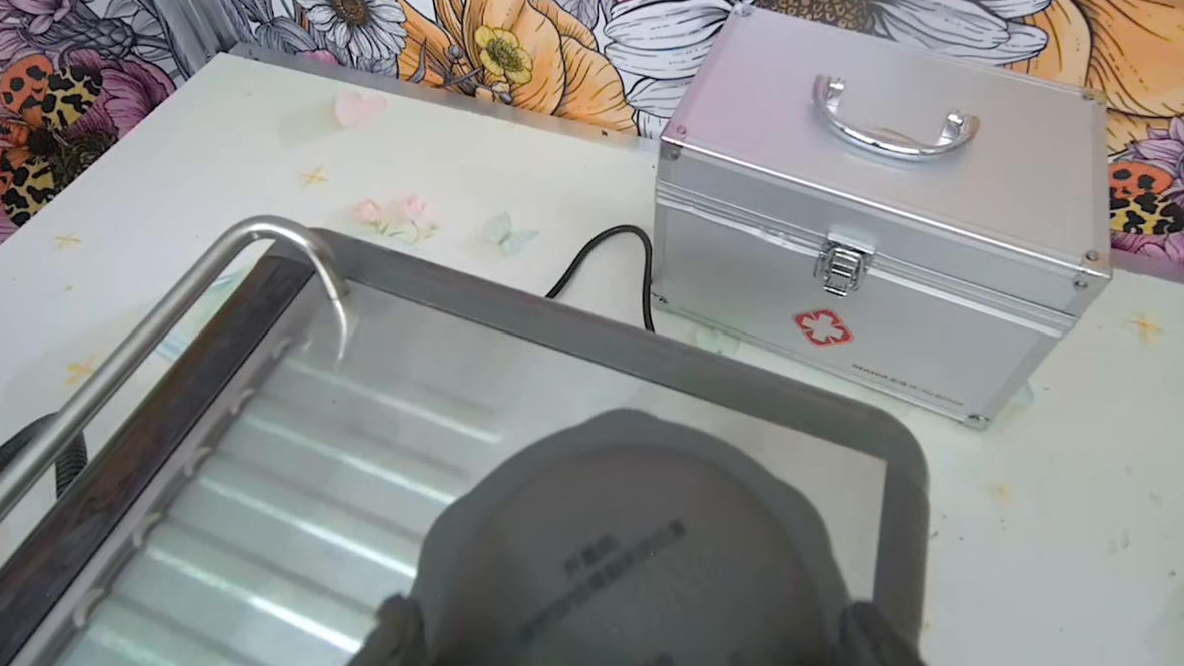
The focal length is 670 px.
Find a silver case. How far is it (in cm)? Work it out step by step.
Position in the image: (886, 221)
Endpoints: (666, 125), (1105, 288)
Span in the image = sqrt((1105 - 666)^2 + (288 - 125)^2) = 468 px
Physical span ≈ 25.8 cm
Depth = focal length * physical span / span in the image = 670 * 25.8 / 468 = 36.9 cm
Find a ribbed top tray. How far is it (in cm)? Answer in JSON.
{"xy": [271, 524], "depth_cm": 16.4}
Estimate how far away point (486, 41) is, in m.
0.647
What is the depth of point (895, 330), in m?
0.442
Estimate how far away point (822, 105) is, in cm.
42.7
